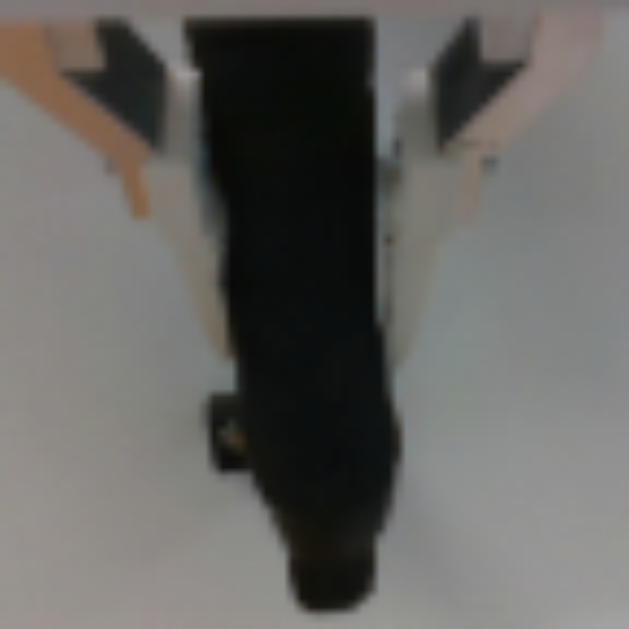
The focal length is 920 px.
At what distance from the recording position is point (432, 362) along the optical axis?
24.6cm

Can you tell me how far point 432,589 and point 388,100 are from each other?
160 mm

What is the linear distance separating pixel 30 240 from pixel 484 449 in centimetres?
13.6

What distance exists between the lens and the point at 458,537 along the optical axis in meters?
0.28

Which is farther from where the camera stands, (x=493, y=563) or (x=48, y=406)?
(x=493, y=563)

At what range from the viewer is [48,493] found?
26.0 cm

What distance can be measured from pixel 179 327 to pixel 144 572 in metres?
0.09

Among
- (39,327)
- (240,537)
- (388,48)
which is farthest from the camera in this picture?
(240,537)

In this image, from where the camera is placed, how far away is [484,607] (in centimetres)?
29.7

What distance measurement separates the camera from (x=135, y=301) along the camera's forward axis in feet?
0.76

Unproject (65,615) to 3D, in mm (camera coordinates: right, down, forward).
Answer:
(-76, 92, 284)

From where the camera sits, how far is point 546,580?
0.29m

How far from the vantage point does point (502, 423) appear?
0.26 m

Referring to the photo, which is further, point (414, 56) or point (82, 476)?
point (82, 476)

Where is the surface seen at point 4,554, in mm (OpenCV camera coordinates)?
(-90, 70, 270)

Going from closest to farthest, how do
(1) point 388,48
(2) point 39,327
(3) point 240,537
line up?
(1) point 388,48
(2) point 39,327
(3) point 240,537

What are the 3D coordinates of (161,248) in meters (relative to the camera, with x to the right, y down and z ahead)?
(-0.037, -0.016, 0.225)

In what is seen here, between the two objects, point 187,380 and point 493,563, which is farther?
point 493,563

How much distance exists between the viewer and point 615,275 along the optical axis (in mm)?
237

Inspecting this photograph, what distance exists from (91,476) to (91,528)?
0.064 feet

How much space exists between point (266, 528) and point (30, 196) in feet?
0.39

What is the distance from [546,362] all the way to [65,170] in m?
0.13

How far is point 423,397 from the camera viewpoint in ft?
0.83
